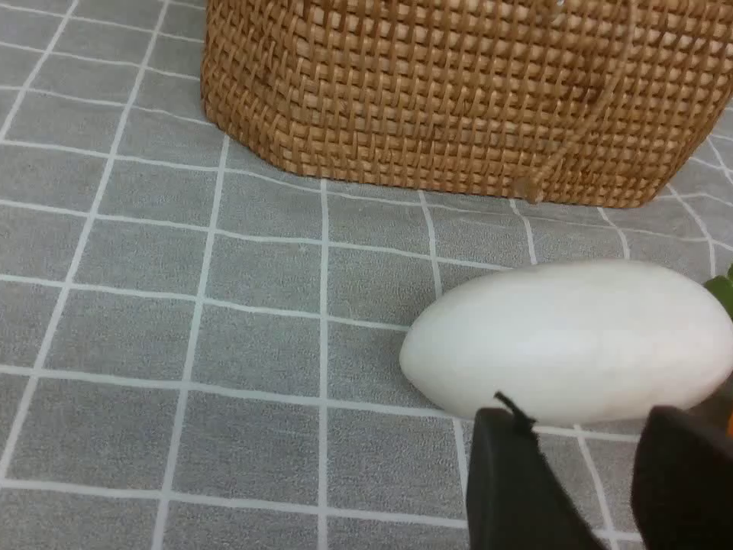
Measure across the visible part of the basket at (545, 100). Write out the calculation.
Real span ≈ 23.0 cm
Edge pixels: (203, 103), (725, 103)
Span in the image = 725 − 203 = 522 px
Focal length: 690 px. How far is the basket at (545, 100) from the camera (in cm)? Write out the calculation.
Depth = focal length × real span / span in the image = 690 × 23.0 / 522 = 30.4 cm
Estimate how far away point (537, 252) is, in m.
0.304
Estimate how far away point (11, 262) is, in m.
0.242
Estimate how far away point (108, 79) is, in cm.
33.2
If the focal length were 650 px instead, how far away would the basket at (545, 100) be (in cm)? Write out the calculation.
Depth = focal length × real span / span in the image = 650 × 23.0 / 522 = 28.6 cm
